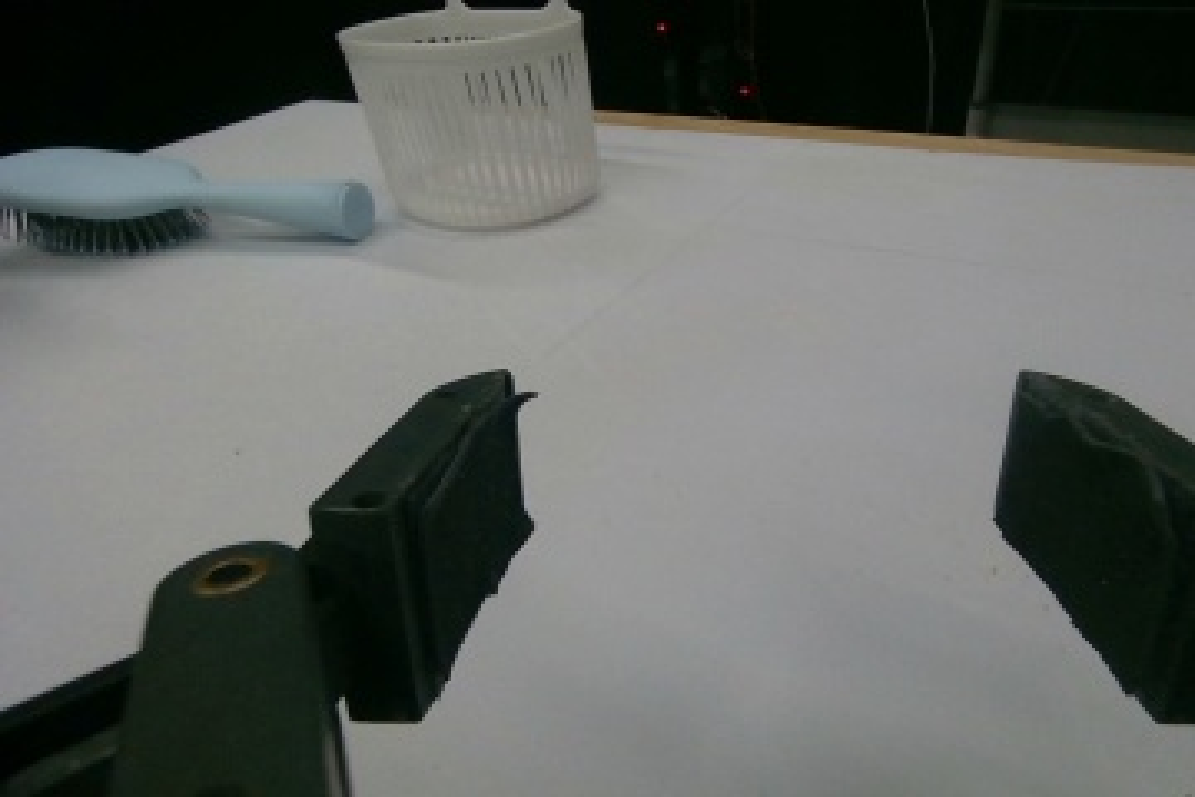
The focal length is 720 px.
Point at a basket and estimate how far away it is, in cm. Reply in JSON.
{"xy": [473, 81], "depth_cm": 33.5}
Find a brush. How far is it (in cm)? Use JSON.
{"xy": [91, 200], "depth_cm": 37.3}
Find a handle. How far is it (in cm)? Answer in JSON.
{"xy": [330, 207], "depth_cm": 37.3}
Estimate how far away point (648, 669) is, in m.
0.166
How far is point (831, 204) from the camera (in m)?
0.386
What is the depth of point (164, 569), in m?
0.200
